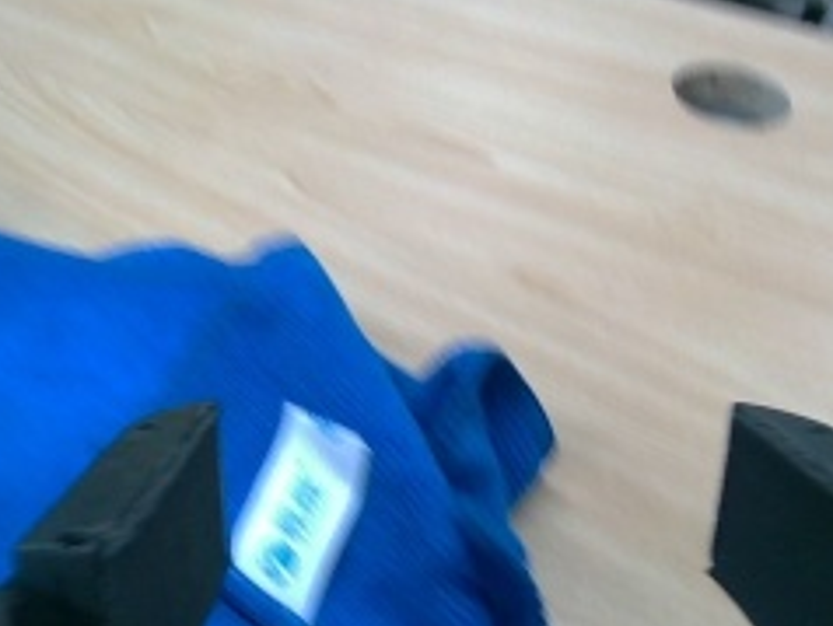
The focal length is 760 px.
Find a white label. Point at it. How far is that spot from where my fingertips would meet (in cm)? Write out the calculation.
Where the fingertips would meet: at (464, 445), depth ~ 11.2 cm
White label: at (295, 522), depth ~ 17.4 cm
Ahead = object depth - fingertip depth = 17.4 - 11.2 = 6.2 cm
Right of the fingertips ~ -3.4 cm
Down from the fingertips ~ 2.1 cm
Distance = sqrt(ahead**2 + right**2 + down**2) = sqrt(6.2**2 + (-3.4)**2 + 2.1**2) = 7.4 cm
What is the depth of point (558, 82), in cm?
32.5
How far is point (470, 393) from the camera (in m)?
0.19
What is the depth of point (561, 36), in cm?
35.2
